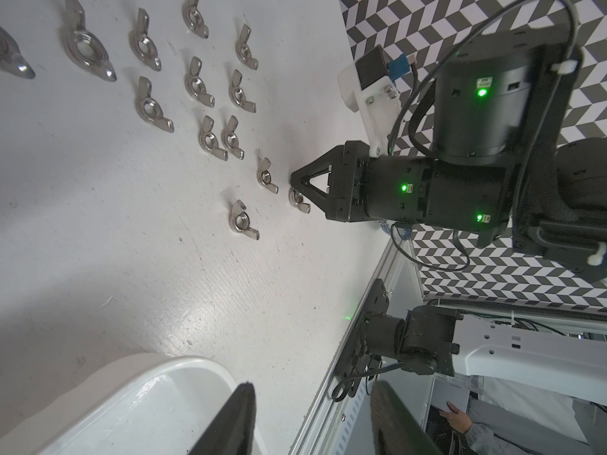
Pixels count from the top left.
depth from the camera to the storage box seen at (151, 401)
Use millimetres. 174 millimetres
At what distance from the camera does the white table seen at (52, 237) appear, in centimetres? 14.1 centimetres
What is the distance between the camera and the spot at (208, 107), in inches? 8.5 inches
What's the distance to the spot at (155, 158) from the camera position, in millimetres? 185 millimetres
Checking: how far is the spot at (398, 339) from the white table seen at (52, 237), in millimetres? 409 millimetres
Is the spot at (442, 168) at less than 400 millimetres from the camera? yes
